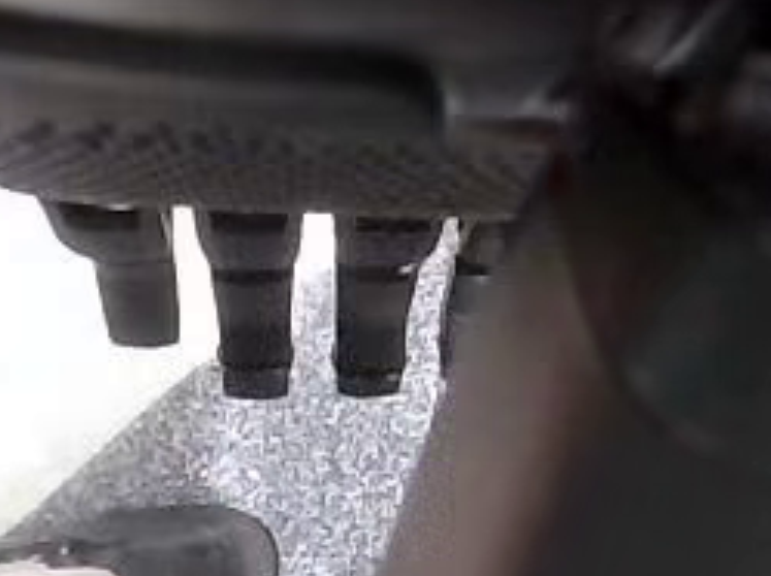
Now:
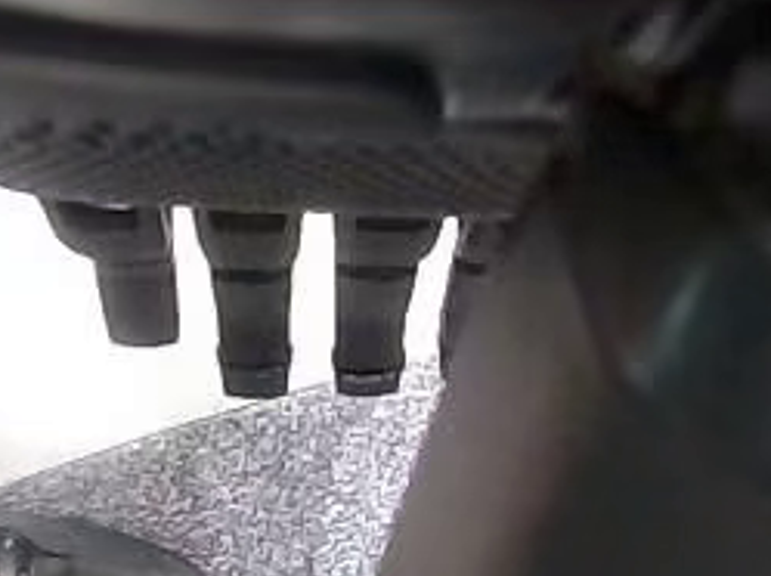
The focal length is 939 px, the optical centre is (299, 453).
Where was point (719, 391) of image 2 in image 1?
on the gripper
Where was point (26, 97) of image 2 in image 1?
on the gripper
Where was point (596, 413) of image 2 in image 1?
on the gripper
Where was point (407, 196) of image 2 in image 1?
on the gripper
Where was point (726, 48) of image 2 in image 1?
on the gripper
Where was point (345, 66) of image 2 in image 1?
on the gripper
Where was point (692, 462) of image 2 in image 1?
on the gripper
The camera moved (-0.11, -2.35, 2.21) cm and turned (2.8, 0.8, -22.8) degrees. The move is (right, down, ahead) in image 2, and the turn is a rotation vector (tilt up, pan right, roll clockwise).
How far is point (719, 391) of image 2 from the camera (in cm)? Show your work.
Match in image 1: it moves with the camera, so can't triangulate
Depth ≈ 6.0 cm
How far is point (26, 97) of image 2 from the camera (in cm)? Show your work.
Match in image 1: it moves with the camera, so can't triangulate
Depth ≈ 6.4 cm
